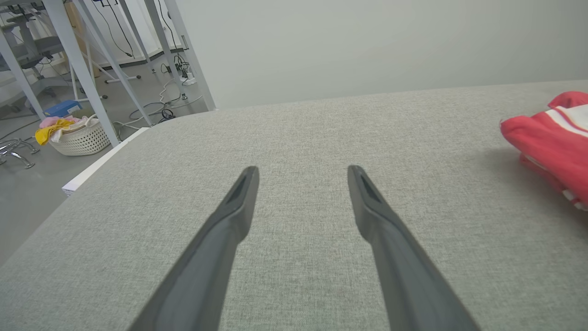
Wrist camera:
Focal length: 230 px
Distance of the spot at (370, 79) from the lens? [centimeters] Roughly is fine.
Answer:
About 58 centimeters
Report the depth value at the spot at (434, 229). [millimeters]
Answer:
About 164 millimeters
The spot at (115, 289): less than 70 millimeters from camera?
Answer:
No
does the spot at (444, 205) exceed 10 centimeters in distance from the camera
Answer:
Yes
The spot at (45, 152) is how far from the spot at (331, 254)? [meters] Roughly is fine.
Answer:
About 1.77 meters
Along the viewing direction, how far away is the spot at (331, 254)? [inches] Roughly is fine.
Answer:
About 6 inches
